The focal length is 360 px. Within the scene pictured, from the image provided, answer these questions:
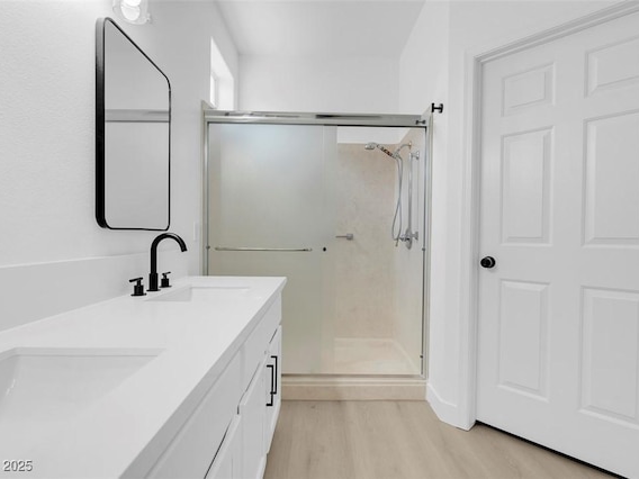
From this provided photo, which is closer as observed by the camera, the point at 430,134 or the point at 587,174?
the point at 587,174

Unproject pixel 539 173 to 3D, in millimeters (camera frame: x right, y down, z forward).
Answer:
(1070, -320, 1712)

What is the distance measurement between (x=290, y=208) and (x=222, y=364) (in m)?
1.73

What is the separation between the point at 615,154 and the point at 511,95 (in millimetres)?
563

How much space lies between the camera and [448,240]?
1.97 m

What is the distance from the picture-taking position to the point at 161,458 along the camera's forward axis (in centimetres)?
47

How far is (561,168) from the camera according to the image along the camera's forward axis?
5.40 ft

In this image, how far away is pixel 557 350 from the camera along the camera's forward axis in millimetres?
1656

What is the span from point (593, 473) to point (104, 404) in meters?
1.98

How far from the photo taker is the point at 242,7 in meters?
2.58

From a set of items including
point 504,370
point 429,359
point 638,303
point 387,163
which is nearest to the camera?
point 638,303

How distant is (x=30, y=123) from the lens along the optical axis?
0.90m

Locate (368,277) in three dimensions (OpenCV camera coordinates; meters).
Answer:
(0.46, 0.35, 3.34)

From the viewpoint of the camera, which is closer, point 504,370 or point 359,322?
point 504,370

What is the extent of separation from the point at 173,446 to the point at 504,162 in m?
1.89

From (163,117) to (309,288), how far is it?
4.29 ft

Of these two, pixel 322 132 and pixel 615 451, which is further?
pixel 322 132

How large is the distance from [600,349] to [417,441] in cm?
94

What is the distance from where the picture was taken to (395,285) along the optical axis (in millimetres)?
3182

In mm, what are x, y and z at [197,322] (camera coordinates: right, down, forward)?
(-287, 195, 854)

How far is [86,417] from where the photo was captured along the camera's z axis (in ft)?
1.41

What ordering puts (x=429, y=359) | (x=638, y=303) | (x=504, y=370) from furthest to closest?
1. (x=429, y=359)
2. (x=504, y=370)
3. (x=638, y=303)

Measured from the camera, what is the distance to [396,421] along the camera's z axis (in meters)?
1.97
